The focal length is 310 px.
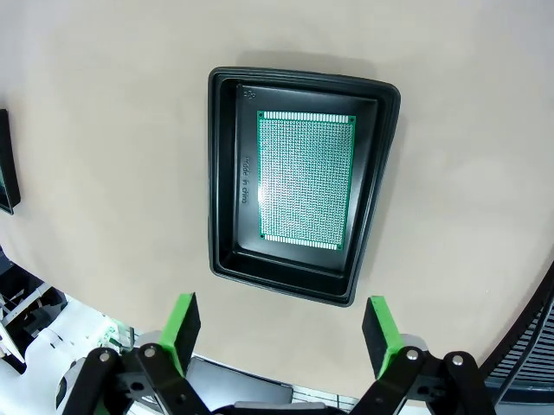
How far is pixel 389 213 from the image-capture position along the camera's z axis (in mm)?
253

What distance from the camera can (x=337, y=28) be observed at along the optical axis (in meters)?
0.202

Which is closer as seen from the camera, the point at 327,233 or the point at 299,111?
the point at 299,111

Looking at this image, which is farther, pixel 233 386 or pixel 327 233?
pixel 233 386

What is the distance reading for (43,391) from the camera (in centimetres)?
45.2

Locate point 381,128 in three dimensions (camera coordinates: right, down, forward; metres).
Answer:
(0.071, -0.061, 0.207)

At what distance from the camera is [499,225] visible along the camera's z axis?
22.8cm

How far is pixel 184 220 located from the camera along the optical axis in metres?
0.313

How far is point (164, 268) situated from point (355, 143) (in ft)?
0.848

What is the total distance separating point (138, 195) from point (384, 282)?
27.1cm

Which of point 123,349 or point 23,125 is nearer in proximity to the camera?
point 23,125

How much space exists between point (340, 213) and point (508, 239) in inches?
6.32

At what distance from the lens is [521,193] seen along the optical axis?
0.211m

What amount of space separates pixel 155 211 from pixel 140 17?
0.664ft

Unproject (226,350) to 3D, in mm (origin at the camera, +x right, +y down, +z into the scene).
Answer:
(-73, 182, 388)

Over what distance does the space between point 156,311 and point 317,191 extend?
0.940ft

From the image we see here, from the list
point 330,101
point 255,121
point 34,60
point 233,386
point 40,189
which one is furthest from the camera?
point 233,386

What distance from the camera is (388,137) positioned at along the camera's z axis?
20.1cm

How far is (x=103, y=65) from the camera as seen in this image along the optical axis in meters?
0.263

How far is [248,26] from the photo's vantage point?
0.218m

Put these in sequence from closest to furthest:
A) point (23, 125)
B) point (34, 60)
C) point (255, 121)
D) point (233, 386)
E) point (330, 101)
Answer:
point (330, 101), point (255, 121), point (34, 60), point (23, 125), point (233, 386)

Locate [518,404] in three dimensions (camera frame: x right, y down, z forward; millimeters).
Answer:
(307, 245, 260)

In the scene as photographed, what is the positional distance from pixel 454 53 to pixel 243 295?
0.308 metres
